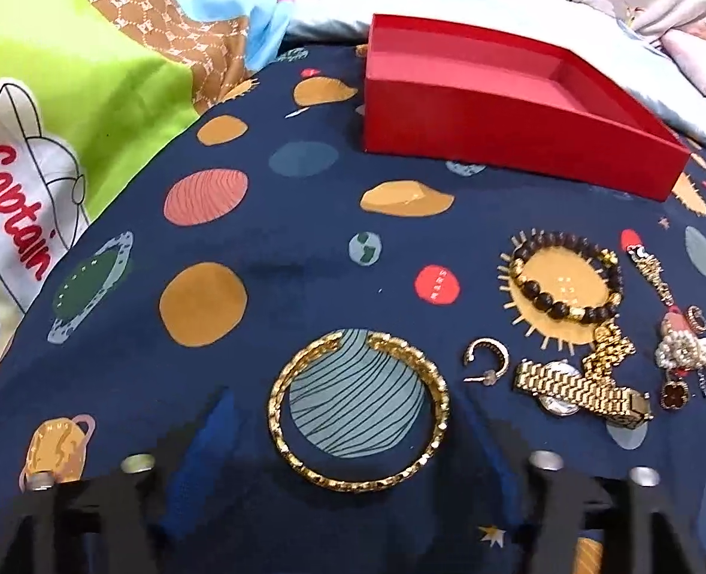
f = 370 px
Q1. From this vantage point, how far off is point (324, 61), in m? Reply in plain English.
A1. Relative to the camera, point (324, 61) sits at a depth of 0.336 m.

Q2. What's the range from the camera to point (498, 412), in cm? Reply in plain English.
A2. The estimated depth of point (498, 412) from the camera is 11.9 cm.

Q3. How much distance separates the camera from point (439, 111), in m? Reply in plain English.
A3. The range from the camera to point (439, 111) is 0.184 m.

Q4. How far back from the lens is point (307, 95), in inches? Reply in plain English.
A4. Point (307, 95) lies at roughly 10.6 in from the camera.

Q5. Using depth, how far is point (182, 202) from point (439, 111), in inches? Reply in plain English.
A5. Taking depth into account, point (182, 202) and point (439, 111) are 5.9 in apart.

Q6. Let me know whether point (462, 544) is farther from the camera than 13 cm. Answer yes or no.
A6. No

